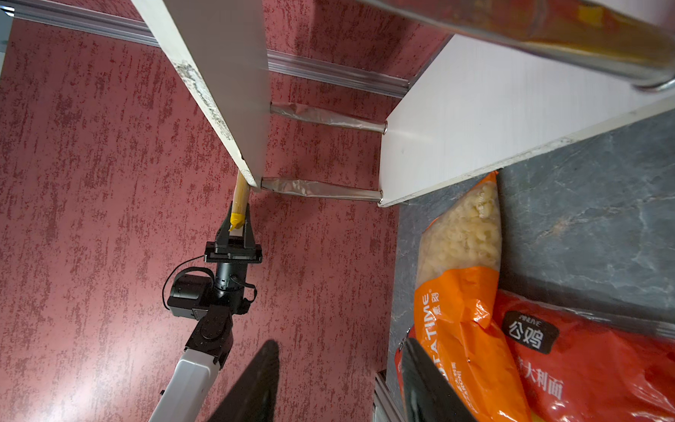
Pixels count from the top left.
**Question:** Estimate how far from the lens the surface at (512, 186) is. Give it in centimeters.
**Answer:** Depth: 31.5 cm.

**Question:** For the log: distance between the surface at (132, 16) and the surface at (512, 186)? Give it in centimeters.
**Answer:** They're about 83.3 cm apart.

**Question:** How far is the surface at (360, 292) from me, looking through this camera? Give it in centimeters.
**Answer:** 67.9 cm or so.

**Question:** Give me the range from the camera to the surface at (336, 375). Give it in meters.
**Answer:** Around 0.659 m.

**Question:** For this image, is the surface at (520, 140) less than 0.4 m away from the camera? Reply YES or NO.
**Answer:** YES

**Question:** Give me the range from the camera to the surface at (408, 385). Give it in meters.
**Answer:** The depth is 0.086 m.

